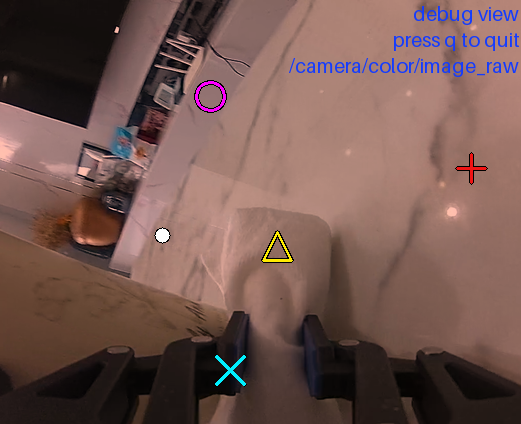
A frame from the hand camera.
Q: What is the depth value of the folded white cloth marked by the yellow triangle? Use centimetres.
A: The scene depth at the folded white cloth marked by the yellow triangle is 13.8 centimeters.
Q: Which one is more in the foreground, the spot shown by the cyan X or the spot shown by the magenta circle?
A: Of the spot shown by the cyan X and the spot shown by the magenta circle, the lower depth value goes to the spot shown by the cyan X.
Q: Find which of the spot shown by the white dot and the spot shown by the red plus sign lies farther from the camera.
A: Of the spot shown by the white dot and the spot shown by the red plus sign, the more distant from the viewpoint is the spot shown by the white dot.
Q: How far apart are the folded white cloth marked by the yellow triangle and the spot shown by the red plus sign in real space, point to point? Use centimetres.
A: distance from the folded white cloth marked by the yellow triangle to the spot shown by the red plus sign is roughly 7.4 centimeters
